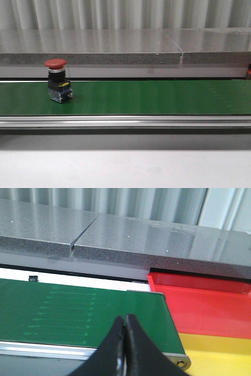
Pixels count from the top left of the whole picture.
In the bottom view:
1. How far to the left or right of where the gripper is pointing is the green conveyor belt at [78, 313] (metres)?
Left by 0.074 metres.
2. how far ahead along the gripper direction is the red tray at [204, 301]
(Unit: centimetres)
36.1 centimetres.
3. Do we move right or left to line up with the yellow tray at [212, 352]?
Right.
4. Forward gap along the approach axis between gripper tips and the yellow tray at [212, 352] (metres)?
0.184 metres.
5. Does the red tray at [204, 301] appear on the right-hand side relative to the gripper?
Yes.
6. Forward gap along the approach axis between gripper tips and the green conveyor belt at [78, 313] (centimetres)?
16.2 centimetres.
